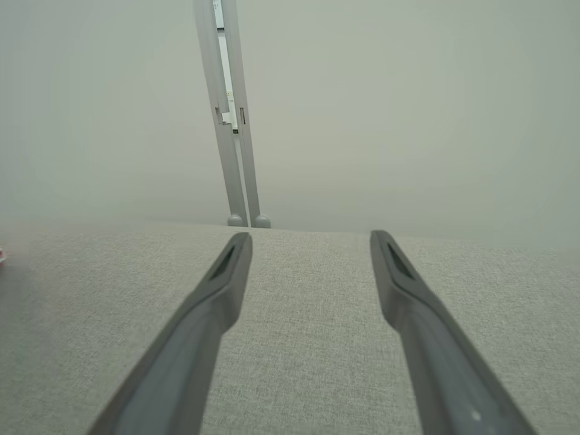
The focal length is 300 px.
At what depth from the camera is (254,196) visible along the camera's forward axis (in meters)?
0.749

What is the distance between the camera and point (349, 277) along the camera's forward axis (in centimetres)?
32.1

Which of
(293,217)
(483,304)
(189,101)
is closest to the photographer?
(483,304)

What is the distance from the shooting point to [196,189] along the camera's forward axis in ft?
2.520

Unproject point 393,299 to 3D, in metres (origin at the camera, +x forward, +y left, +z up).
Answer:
(0.084, -0.029, -0.023)

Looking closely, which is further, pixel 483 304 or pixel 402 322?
pixel 483 304

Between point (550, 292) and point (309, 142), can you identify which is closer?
point (550, 292)

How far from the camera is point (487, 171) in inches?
23.66

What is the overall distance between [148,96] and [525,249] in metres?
0.765

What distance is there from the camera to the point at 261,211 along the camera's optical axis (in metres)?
0.764

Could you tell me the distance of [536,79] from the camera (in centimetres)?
51.1

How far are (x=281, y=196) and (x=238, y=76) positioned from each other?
278 mm

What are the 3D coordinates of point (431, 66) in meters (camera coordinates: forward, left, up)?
(0.539, -0.261, 0.279)

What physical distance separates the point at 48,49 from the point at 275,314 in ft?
2.709

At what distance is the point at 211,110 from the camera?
66.7 cm

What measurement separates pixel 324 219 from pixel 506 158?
402 millimetres

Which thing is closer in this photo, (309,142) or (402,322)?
(402,322)

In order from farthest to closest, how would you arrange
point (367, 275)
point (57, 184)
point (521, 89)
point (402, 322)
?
point (57, 184) → point (521, 89) → point (367, 275) → point (402, 322)

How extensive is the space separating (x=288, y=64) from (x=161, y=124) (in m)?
0.330

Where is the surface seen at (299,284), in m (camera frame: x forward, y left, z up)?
(0.312, -0.010, -0.069)

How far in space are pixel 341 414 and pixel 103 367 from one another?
7.35 inches

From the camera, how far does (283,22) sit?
558 millimetres

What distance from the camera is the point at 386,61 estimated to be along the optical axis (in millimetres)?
551
